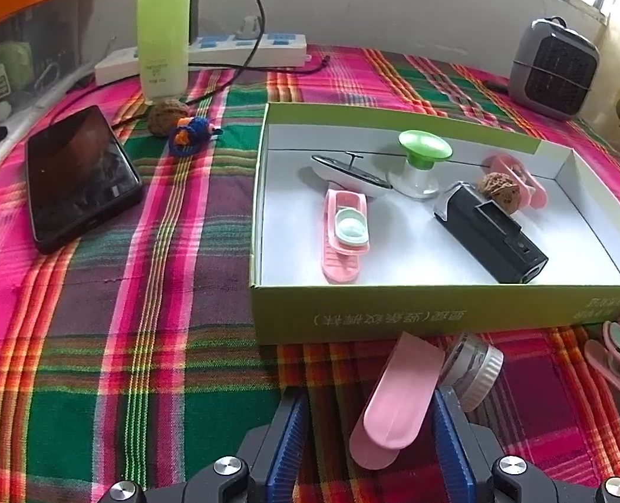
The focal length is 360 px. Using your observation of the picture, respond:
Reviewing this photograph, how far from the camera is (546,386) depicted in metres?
0.129

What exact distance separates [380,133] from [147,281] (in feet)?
0.550

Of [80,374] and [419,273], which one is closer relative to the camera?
[80,374]

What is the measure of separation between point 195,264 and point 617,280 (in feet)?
0.849

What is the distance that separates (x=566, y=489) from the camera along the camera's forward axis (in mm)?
55

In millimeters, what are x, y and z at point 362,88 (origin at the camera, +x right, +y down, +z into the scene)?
(47, -168, 341)

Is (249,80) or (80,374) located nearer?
(80,374)

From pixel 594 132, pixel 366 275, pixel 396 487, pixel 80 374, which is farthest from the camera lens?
pixel 594 132

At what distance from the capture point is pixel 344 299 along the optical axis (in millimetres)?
119

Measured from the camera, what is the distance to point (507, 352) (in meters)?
0.141

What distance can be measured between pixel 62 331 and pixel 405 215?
18.7 centimetres

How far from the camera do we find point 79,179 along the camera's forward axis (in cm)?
19.7

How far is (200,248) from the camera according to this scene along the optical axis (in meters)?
0.172

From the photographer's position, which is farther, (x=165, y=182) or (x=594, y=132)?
(x=594, y=132)

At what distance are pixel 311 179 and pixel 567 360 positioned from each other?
173mm

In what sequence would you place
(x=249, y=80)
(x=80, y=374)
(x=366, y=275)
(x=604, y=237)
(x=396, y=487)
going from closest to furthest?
(x=396, y=487) < (x=80, y=374) < (x=366, y=275) < (x=604, y=237) < (x=249, y=80)

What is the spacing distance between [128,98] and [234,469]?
364 millimetres

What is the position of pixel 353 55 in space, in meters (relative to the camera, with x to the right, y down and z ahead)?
(0.048, -0.267, 0.438)

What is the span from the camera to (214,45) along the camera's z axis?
35.9cm

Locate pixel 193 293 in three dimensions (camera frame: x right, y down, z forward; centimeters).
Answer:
(-5.2, 1.7, 15.5)

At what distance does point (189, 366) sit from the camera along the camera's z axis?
0.131 m

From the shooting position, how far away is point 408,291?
0.118m

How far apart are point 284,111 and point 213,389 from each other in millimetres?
166
